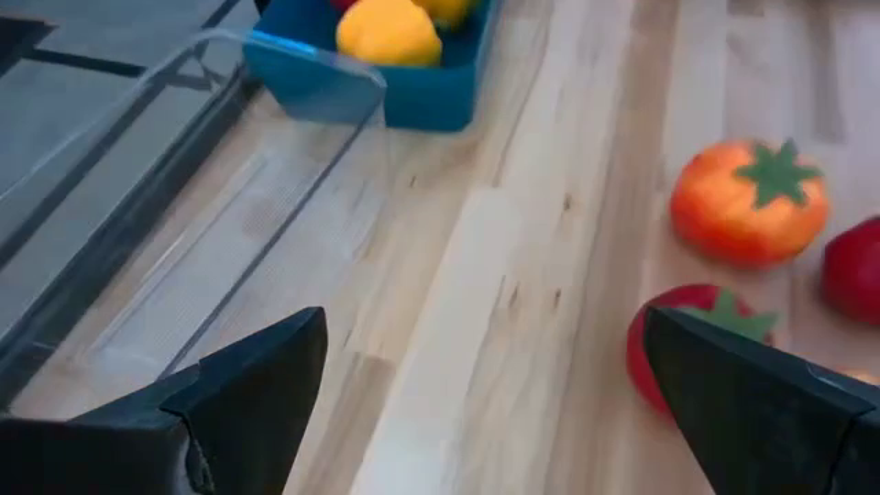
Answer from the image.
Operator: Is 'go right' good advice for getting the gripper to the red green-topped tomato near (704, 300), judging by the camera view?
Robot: yes
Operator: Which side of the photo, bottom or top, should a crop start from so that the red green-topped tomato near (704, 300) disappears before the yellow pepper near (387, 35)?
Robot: bottom
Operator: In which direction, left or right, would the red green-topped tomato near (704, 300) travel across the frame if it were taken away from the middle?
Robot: right
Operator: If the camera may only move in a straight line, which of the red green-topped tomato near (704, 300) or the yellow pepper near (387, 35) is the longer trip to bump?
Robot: the yellow pepper
